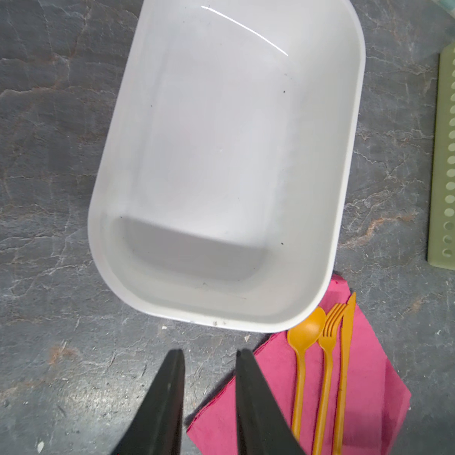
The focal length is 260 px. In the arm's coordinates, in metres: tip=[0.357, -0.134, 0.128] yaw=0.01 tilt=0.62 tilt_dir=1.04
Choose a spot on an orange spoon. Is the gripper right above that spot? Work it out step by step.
Orange spoon: pixel (306, 332)
Going straight down, the gripper lands at: (173, 323)
Offset right in the image ≈ 0.139 m
Offset up in the image ≈ -0.039 m
Image right, in the arm's axes = (cos(yaw), sin(yaw)) = (cos(0.01), sin(0.01)) = (1.000, 0.010)
Image up, in the arm's axes = (-sin(yaw), cos(yaw)) = (-0.010, 1.000)
Move = offset right × image right + offset up × image up = 0.139 × (1.000, 0.010) + (-0.039) × (-0.010, 1.000) = (0.139, -0.038) m
New position = tip + move = (0.357, -0.134) + (0.139, -0.038) = (0.496, -0.172) m
Distance to move = √(0.139² + (-0.038)²) = 0.144 m
Lined up (within 0.02 m)? 0.144 ≥ 0.02, so no
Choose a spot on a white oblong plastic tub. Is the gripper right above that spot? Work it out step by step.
White oblong plastic tub: pixel (215, 214)
Going straight down, the gripper lands at: (173, 323)
Offset right in the image ≈ 0.052 m
Offset up in the image ≈ 0.063 m
Image right, in the arm's axes = (cos(yaw), sin(yaw)) = (cos(0.01), sin(0.01)) = (1.000, 0.010)
Image up, in the arm's axes = (-sin(yaw), cos(yaw)) = (-0.010, 1.000)
Move = offset right × image right + offset up × image up = 0.052 × (1.000, 0.010) + 0.063 × (-0.010, 1.000) = (0.051, 0.064) m
New position = tip + move = (0.357, -0.134) + (0.051, 0.064) = (0.408, -0.070) m
Distance to move = √(0.051² + 0.064²) = 0.082 m
Lined up (within 0.02 m)? 0.082 ≥ 0.02, so no
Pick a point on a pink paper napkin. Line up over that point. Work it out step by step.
Pink paper napkin: pixel (377, 392)
Going straight down, the gripper lands at: (173, 323)
Offset right in the image ≈ 0.240 m
Offset up in the image ≈ -0.114 m
Image right, in the arm's axes = (cos(yaw), sin(yaw)) = (cos(0.01), sin(0.01)) = (1.000, 0.010)
Image up, in the arm's axes = (-sin(yaw), cos(yaw)) = (-0.010, 1.000)
Move = offset right × image right + offset up × image up = 0.240 × (1.000, 0.010) + (-0.114) × (-0.010, 1.000) = (0.241, -0.112) m
New position = tip + move = (0.357, -0.134) + (0.241, -0.112) = (0.598, -0.246) m
Distance to move = √(0.241² + (-0.112)²) = 0.266 m
Lined up already (within 0.02 m)? 0.266 ≥ 0.02, so no
